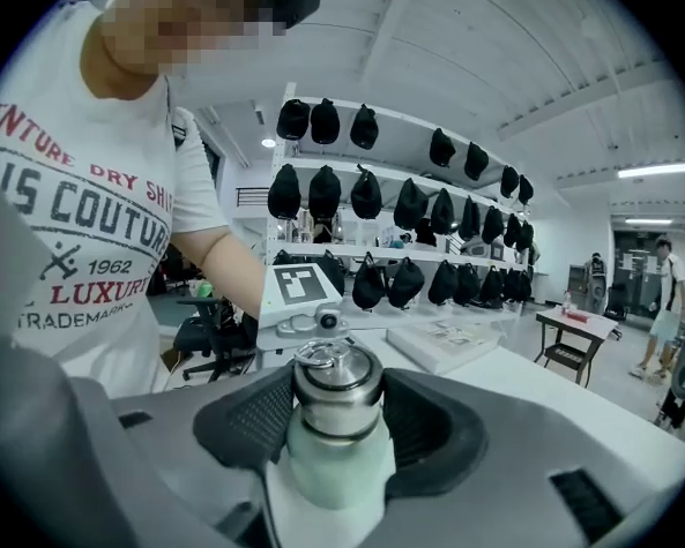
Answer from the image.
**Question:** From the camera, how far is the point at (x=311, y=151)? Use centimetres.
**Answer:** 129.2 cm.

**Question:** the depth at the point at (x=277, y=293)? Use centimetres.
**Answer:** 16.6 cm.

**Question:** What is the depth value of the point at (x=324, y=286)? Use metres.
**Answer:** 0.195 m.

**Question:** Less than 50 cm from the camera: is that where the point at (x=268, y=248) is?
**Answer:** No.

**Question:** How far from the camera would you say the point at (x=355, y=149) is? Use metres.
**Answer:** 1.228 m.

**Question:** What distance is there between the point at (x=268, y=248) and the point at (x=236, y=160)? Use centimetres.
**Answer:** 721.3 cm.

